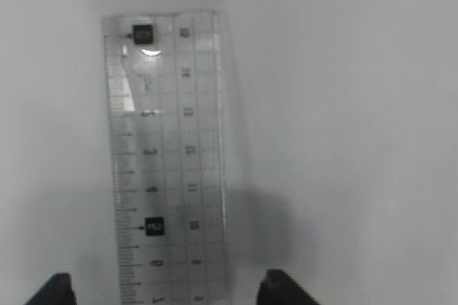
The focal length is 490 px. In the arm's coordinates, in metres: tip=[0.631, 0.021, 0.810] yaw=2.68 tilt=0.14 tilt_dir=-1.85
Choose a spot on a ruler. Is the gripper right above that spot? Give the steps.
Ruler: pixel (161, 57)
Going straight down, the gripper lands at: (164, 267)
Offset right in the picture: about 0.000 m
Offset up in the picture: about 0.055 m
Picture right, in the arm's axes = (cos(yaw), sin(yaw)) = (cos(2.68), sin(2.68)) = (-0.895, 0.445)
Picture up, in the arm's axes = (-sin(yaw), cos(yaw)) = (-0.445, -0.895)
Move = offset right * picture right + offset up * picture up = 0.000 * (-0.895, 0.445) + 0.055 * (-0.445, -0.895) = (-0.024, -0.049) m
Goal = tip + move = (0.631, 0.021) + (-0.024, -0.049) = (0.607, -0.028) m
Length of the move = sqrt((-0.024)^2 + (-0.049)^2) = 0.055 m
Lined up (within 0.02 m)? 0.055 >= 0.02, so no
